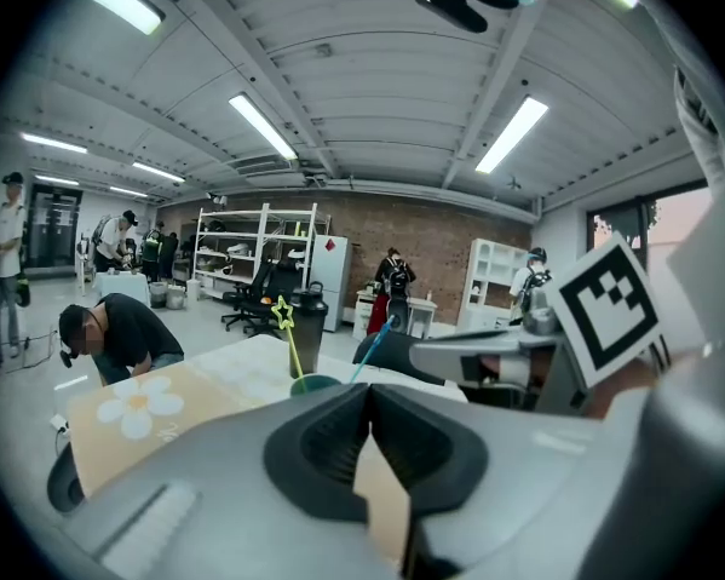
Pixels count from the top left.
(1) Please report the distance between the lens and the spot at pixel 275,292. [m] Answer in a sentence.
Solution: From the lens, the spot at pixel 275,292 is about 2.41 meters away.
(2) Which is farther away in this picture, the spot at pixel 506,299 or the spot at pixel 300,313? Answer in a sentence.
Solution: Depth comparison of the spot at pixel 506,299 and the spot at pixel 300,313: the farther is the spot at pixel 506,299.
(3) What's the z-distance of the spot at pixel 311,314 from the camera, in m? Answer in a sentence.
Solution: The photo places the spot at pixel 311,314 at a depth of 0.39 meters.
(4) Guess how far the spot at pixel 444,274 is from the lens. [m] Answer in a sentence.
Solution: From the viewpoint of this photo, the spot at pixel 444,274 is 3.00 meters away.
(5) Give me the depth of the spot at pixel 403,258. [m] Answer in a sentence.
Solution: Measured from the camera, the spot at pixel 403,258 is 3.10 meters away.
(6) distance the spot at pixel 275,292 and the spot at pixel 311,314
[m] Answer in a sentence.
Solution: The distance from the spot at pixel 275,292 to the spot at pixel 311,314 is 2.30 meters.
